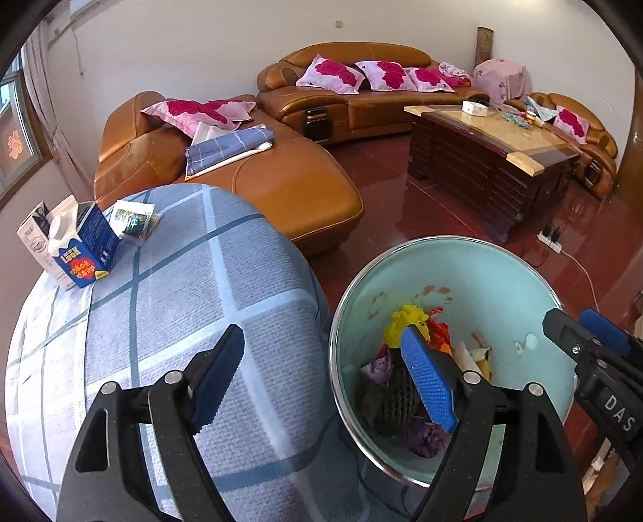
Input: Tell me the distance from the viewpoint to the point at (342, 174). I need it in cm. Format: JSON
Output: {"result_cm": 77.1}
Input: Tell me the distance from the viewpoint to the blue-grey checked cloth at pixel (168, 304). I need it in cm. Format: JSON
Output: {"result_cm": 18.5}
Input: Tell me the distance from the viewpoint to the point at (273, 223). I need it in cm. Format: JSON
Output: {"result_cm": 67.7}
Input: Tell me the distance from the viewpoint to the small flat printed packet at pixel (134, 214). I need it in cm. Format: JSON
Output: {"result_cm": 26.5}
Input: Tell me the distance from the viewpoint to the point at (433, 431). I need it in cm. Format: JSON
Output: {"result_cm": 19.4}
